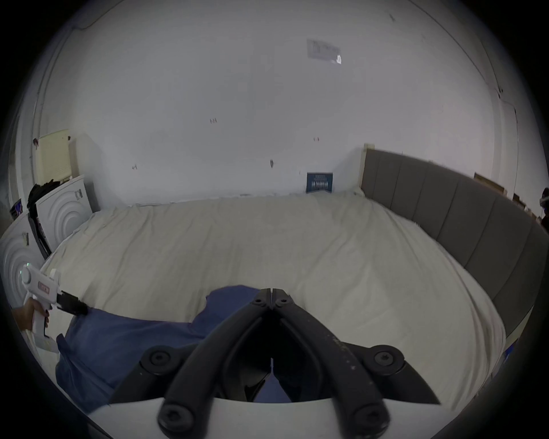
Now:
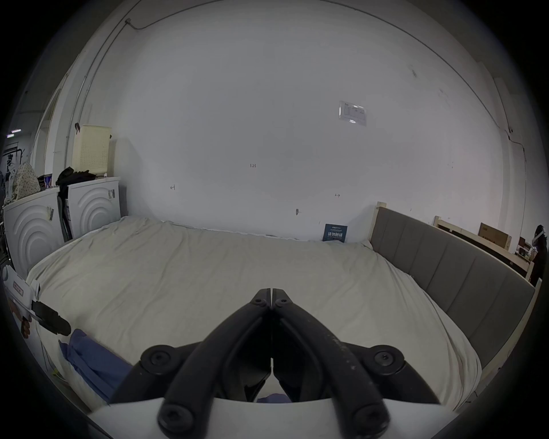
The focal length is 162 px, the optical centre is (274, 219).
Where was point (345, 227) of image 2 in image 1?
[330, 175]
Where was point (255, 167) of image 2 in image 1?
[216, 122]
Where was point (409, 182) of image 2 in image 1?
[397, 123]
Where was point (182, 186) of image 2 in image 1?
[143, 162]
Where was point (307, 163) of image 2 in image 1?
[275, 107]
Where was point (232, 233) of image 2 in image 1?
[201, 201]
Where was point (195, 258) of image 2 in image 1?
[156, 236]
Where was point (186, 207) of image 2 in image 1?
[152, 184]
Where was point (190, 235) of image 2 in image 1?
[155, 212]
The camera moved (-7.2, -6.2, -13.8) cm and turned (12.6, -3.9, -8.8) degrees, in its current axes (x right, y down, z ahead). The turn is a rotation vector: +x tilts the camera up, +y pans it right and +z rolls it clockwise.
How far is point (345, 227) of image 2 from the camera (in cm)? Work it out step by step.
In image 1: (330, 175)
Lens distortion: small
Corrected for the turn = (330, 175) rotated by (-12.6, 3.9, 8.8) degrees = (344, 221)
Parallax in y = 221 - 227 = -6 px, too small to triangulate
Estimated depth ≈ 113.7 cm
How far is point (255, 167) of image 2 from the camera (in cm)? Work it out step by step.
In image 1: (216, 122)
Lens distortion: too large to triangulate
Estimated depth ≈ 104.6 cm
